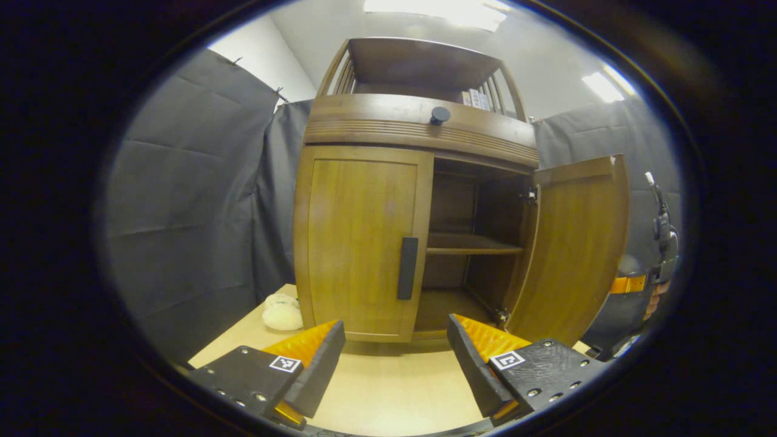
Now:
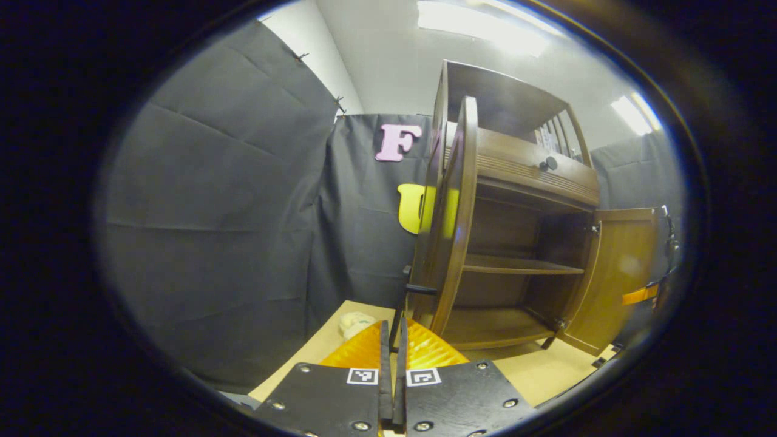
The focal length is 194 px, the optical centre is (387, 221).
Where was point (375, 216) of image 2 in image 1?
hidden
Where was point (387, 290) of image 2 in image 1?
hidden
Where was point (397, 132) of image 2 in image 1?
hidden
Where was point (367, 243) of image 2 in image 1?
hidden
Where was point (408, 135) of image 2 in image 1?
hidden
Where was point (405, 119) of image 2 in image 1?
hidden
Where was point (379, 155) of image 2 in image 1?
hidden
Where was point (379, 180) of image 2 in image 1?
hidden
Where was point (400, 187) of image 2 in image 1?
hidden
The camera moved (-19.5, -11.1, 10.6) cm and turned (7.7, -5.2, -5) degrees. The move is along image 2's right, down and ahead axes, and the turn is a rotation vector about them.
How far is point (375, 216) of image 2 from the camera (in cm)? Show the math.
Match in image 1: hidden, so can't triangulate
Estimated depth ≈ 111.4 cm
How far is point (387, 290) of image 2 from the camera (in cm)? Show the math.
Match in image 1: hidden, so can't triangulate
Estimated depth ≈ 101.2 cm
